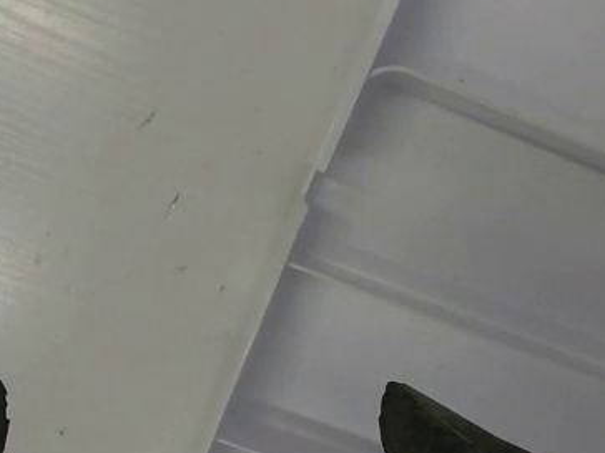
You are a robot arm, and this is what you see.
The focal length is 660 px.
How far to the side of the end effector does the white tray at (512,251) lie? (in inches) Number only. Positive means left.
-5.2
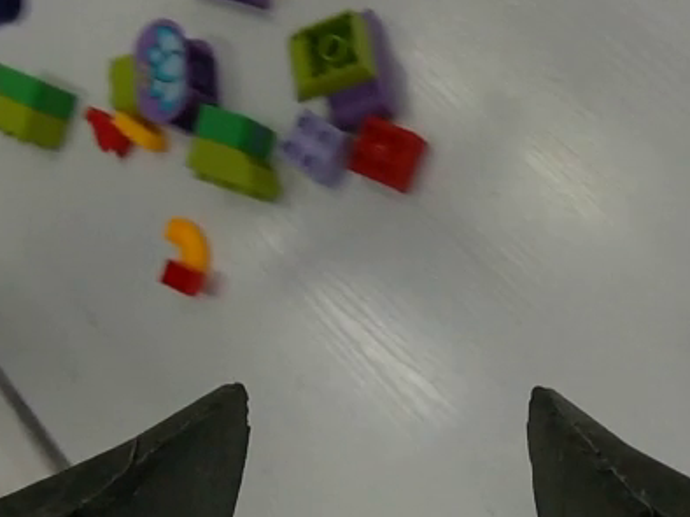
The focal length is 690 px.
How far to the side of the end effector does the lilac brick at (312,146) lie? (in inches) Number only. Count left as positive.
2.0
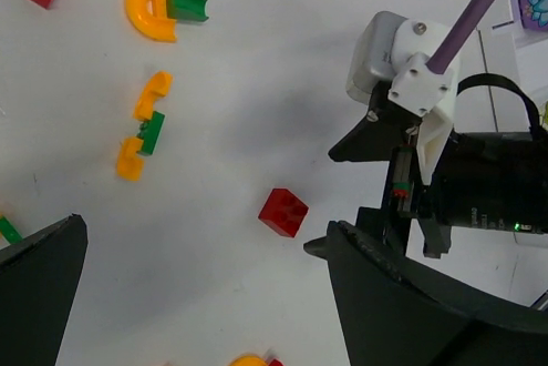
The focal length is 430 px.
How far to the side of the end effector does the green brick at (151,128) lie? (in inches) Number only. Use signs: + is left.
1.9
